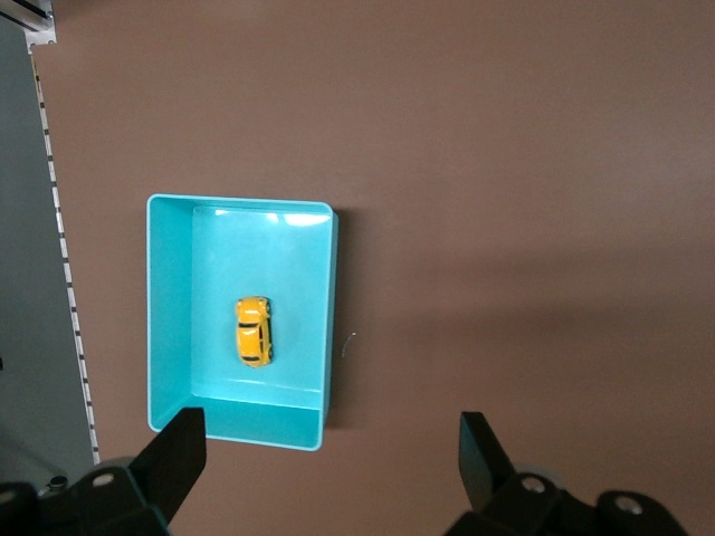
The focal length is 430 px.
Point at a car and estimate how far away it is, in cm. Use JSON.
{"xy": [251, 307], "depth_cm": 62.6}
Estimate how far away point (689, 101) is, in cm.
55.9
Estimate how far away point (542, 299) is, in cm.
60.7
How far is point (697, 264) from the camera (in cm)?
58.0
